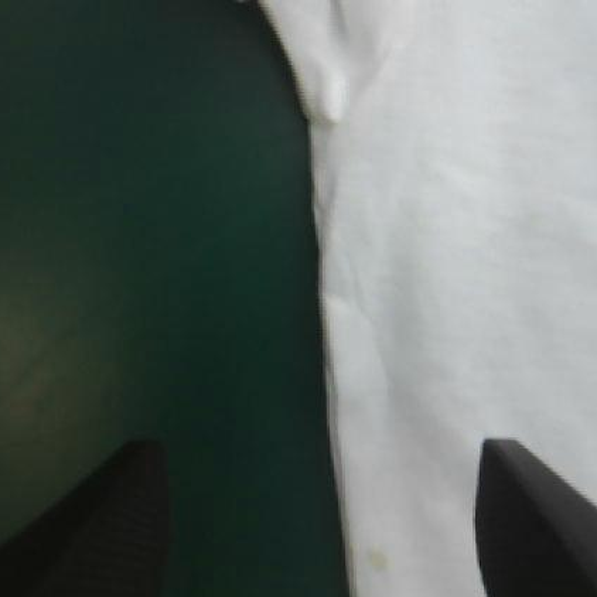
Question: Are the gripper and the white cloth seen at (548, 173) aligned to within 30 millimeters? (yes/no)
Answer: No

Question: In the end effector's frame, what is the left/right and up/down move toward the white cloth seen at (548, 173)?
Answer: Right: 47 millimeters, up: 46 millimeters

